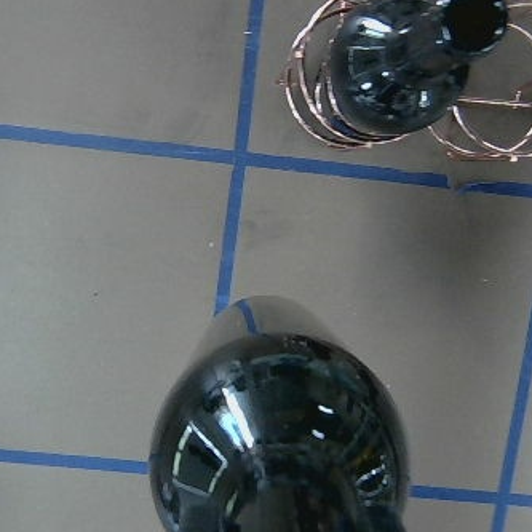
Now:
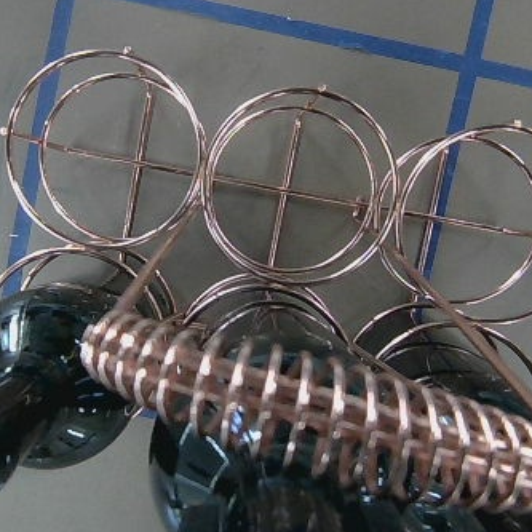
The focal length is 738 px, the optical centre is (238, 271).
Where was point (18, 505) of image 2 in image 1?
[266, 268]
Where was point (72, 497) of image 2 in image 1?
[311, 255]
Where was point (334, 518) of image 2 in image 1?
on the gripper
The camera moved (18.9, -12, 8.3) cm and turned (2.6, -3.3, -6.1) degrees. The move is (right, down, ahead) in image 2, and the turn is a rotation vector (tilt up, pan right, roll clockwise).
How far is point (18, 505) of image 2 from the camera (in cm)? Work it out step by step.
Match in image 1: (266, 268)
Lens distortion: small
Corrected for the turn = (266, 268) rotated by (-2.6, 3.3, 6.1) degrees = (307, 307)
Parallax in x = 307 - 18 = 289 px
Pixels from centre = 307 - 238 = 69 px
Depth = (focal length · move right - pixels from centre · move ahead) / parallax = (738 · 18.9 - 69 · 8.3) / 289 = (13948.2 - 572.7) / 289 = 13375.5 / 289 = 46.3 cm
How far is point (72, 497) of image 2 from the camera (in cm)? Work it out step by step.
Match in image 1: (311, 255)
Lens distortion: small
Corrected for the turn = (311, 255) rotated by (-2.6, 3.3, 6.1) degrees = (354, 299)
Parallax in x = 354 - 72 = 282 px
Pixels from centre = 354 - 238 = 116 px
Depth = (focal length · move right - pixels from centre · move ahead) / parallax = (738 · 18.9 - 116 · 8.3) / 282 = (13948.2 - 962.8) / 282 = 12985.4 / 282 = 46.0 cm
